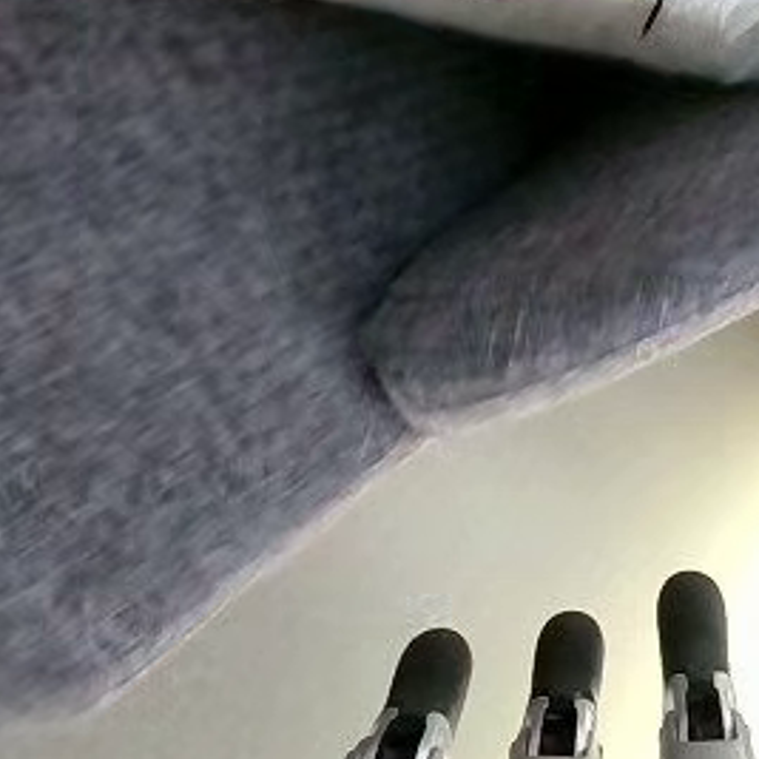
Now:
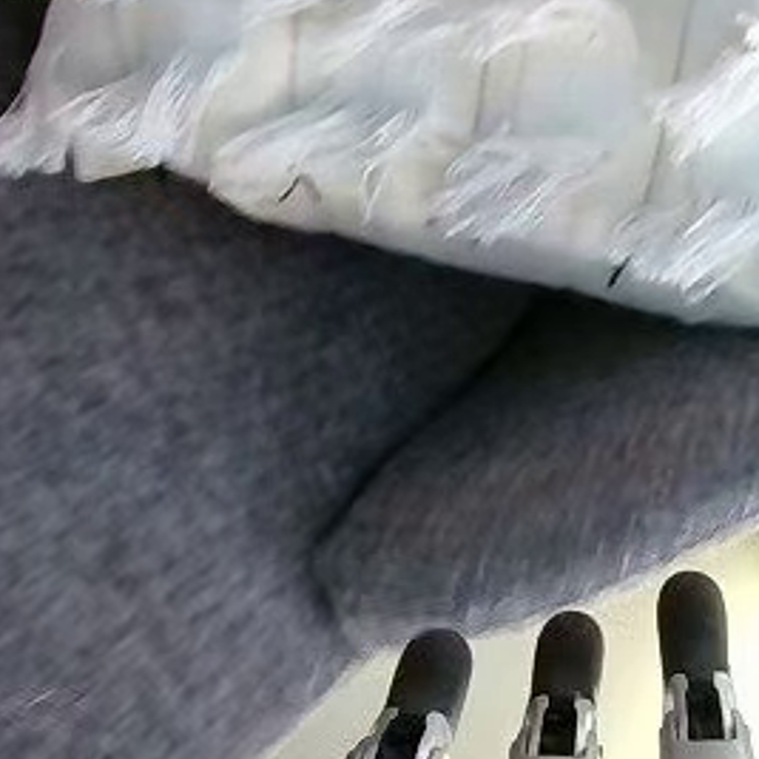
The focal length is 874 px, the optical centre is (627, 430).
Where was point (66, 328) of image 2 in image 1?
[98, 78]
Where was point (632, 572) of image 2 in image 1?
[671, 322]
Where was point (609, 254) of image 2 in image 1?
out of view
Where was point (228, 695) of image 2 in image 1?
[284, 450]
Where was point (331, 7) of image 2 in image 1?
out of view
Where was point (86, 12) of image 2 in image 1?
out of view
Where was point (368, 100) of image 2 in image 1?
out of view
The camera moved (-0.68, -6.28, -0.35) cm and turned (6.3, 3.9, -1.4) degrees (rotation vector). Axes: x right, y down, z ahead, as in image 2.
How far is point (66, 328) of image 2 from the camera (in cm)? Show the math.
Same point in image 1: (98, 78)
Lens distortion: small
With the camera's turn undone = (98, 78) rotated by (-6.3, -3.9, 1.4) degrees = (44, 159)
Parallax in y = 159 - 328 = -169 px
Pixels from centre = 159 - 430 = -271 px
Depth = (focal length · move down - pixels from centre · move ahead) / parallax = (874 · (-6.28) - (-271) · (-0.35)) / (-169) = (-5488.72 - 94.85) / (-169) = -5583.57 / (-169) = 33.0 cm
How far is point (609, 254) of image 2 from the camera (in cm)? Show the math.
Same point in image 1: out of view, so can't triangulate
Depth ≈ 38.3 cm
